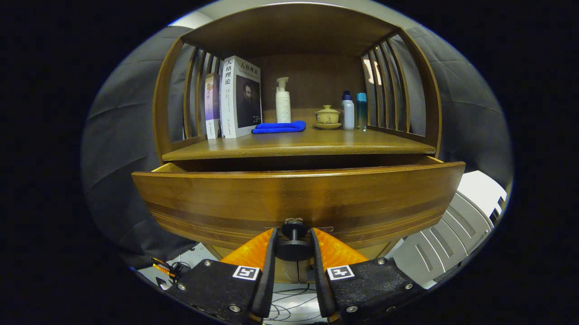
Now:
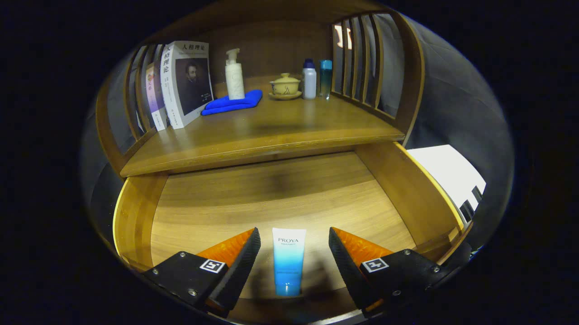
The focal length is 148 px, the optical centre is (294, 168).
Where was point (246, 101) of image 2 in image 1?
[293, 125]
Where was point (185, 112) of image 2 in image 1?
[239, 125]
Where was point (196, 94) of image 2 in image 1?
[249, 113]
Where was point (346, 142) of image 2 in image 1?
[383, 151]
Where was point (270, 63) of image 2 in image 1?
[314, 97]
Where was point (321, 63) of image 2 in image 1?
[357, 96]
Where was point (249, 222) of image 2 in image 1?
hidden
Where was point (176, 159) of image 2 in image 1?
[228, 151]
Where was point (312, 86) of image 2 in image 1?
[350, 117]
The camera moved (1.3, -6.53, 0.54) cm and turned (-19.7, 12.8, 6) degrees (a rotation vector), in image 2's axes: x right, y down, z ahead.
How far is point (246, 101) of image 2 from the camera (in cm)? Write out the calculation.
In image 1: (293, 125)
Lens distortion: too large to triangulate
Depth by eye: about 29.1 cm
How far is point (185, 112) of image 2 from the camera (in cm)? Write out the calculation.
In image 1: (239, 125)
Lens distortion: too large to triangulate
Depth by eye: about 23.7 cm
